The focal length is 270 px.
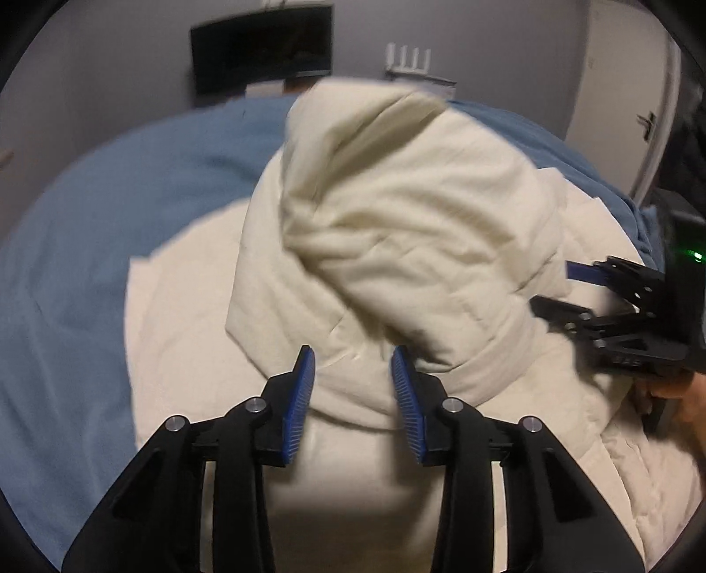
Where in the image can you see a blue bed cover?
(110, 199)

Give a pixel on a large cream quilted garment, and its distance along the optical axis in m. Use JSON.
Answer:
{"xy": [419, 229], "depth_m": 0.132}

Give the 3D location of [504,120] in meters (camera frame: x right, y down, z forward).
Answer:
(0.391, -0.438, 0.530)

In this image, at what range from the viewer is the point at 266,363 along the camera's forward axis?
0.407ft

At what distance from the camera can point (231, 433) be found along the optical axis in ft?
0.217

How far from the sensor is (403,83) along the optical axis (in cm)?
111.1

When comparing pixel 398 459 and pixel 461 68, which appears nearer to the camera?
pixel 398 459

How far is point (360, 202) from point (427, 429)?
10.7 cm

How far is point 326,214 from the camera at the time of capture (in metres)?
0.134

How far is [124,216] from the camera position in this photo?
24.0 centimetres

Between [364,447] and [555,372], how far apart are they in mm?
145

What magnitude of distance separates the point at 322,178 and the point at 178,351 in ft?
0.409

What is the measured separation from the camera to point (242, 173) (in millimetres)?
290

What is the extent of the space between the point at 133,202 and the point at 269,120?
0.961ft

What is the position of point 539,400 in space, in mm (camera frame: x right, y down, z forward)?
(122, 73, 138)

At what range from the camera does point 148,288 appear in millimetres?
155

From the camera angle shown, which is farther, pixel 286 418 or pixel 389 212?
pixel 389 212

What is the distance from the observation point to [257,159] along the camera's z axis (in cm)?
31.1
